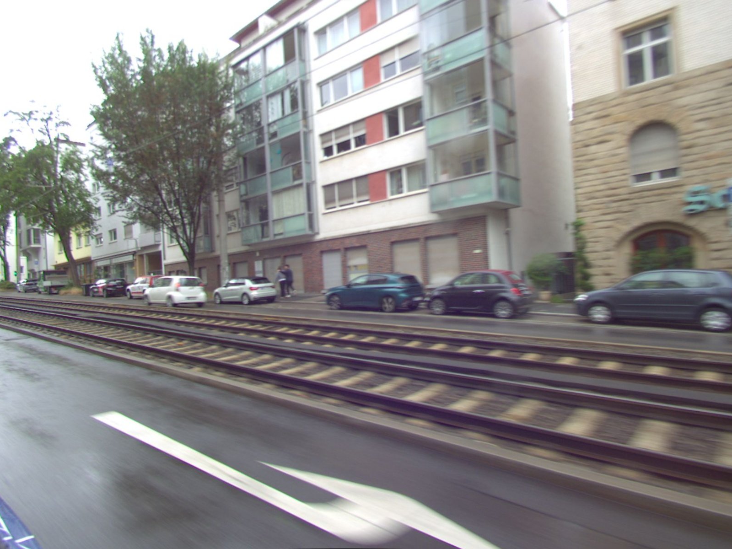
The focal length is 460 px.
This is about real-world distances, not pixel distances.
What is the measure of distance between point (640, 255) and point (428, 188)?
8.44 m

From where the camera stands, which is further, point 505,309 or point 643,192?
point 643,192

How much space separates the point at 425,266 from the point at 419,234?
58.3 inches

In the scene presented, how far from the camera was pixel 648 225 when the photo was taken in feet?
51.8

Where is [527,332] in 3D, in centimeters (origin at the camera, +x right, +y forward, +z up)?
(392, 1124, -138)

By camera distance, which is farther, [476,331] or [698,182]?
[698,182]

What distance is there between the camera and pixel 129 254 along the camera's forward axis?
136 feet

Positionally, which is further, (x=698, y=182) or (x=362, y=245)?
(x=362, y=245)

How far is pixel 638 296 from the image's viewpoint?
467 inches

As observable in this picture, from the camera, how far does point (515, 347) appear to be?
9.00m

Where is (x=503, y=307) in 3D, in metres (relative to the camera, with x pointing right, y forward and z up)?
(4.19, 14.11, -0.97)

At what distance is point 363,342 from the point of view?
10909 millimetres

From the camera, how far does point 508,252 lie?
2104cm

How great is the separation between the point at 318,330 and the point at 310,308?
8763 millimetres

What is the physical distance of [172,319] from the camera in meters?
17.7

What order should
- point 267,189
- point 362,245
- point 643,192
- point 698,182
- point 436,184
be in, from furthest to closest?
1. point 267,189
2. point 362,245
3. point 436,184
4. point 643,192
5. point 698,182

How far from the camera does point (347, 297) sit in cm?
1800

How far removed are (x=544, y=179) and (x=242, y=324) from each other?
18.6m

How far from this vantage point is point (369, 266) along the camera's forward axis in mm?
23417

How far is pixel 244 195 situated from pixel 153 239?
1337cm

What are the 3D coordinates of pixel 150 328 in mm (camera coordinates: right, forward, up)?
(-6662, 13864, -1614)

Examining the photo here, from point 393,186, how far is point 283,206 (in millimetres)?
7385

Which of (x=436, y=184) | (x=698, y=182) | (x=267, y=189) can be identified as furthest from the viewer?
(x=267, y=189)
